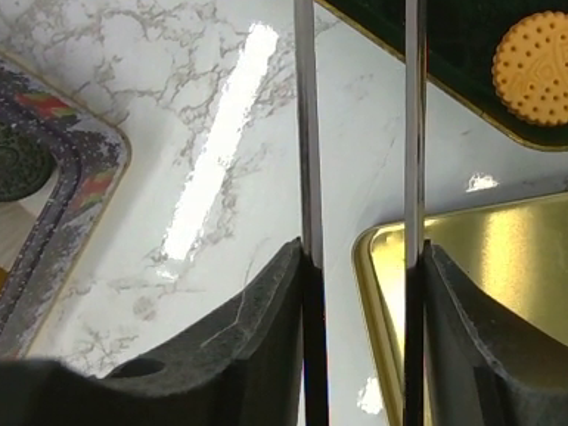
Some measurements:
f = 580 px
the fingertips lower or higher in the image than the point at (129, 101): Lower.
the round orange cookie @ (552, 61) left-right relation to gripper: Right.
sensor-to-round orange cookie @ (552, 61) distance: 0.243 m.
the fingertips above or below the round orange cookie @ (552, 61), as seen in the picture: Below.
